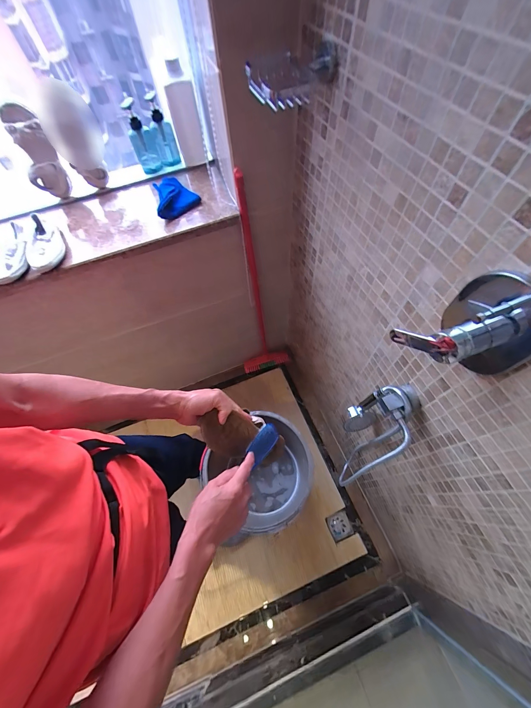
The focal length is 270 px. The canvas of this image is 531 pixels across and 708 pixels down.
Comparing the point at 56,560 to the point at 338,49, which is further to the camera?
the point at 338,49

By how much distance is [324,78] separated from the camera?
0.422 m

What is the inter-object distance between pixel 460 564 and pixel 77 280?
114.2 centimetres

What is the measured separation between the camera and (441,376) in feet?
1.539

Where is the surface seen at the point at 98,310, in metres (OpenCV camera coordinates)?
(-0.510, -0.133, 0.825)

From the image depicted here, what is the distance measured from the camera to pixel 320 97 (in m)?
0.462

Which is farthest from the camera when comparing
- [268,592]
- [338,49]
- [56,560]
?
[268,592]

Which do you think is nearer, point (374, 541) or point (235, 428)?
point (235, 428)

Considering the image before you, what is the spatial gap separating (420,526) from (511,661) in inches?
9.91

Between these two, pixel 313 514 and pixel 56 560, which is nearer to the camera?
pixel 56 560

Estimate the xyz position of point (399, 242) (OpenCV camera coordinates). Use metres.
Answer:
(0.218, -0.181, 0.438)

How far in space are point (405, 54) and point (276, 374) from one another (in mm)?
1202

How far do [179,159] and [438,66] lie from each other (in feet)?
2.372

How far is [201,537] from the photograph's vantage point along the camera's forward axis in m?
0.393

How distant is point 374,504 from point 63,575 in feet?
3.420

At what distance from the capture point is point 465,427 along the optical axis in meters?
0.458

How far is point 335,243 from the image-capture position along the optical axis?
0.633 meters

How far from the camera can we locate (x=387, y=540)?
3.301ft

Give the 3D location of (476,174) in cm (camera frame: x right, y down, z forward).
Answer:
(23.4, -19.9, 30.0)

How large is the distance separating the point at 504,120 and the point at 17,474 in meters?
0.549

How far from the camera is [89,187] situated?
2.429 ft

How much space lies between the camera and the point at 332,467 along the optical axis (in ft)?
4.011

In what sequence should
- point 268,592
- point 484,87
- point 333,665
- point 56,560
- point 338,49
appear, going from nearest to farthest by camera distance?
point 56,560 → point 484,87 → point 338,49 → point 333,665 → point 268,592
